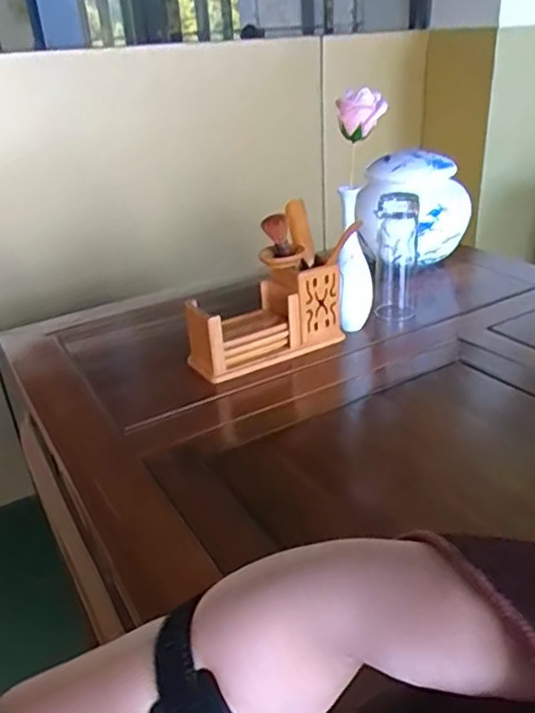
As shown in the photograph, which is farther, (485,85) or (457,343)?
(485,85)

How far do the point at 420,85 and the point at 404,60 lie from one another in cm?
9.9

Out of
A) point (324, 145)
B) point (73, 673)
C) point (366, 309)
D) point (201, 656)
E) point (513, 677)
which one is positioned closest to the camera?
point (513, 677)

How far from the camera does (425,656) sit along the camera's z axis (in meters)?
0.20

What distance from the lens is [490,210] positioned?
212.0 centimetres

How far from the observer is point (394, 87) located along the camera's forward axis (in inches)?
79.92

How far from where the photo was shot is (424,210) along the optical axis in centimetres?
94.2

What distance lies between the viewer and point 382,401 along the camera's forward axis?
2.517 feet

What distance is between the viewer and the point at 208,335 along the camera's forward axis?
27.54 inches

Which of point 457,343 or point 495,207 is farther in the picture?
point 495,207

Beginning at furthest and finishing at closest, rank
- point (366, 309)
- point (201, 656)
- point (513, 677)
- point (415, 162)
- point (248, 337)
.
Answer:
point (415, 162), point (366, 309), point (248, 337), point (201, 656), point (513, 677)

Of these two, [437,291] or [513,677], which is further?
[437,291]

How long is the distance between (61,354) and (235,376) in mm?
300

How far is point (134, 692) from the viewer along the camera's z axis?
0.26 metres

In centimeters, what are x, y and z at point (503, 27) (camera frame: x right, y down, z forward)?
(69.4, -96.6, 181.2)

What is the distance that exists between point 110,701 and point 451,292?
2.976ft

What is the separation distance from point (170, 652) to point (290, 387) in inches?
20.12

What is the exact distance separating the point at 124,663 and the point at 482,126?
212.6 centimetres

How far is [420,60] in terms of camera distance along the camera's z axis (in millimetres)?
2029

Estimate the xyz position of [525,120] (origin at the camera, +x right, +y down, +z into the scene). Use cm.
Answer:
(85.5, -78.1, 203.3)

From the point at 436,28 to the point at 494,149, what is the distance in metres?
0.43

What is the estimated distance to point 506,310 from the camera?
86.2cm

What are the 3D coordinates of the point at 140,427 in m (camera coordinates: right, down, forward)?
(-0.137, 0.076, 0.657)
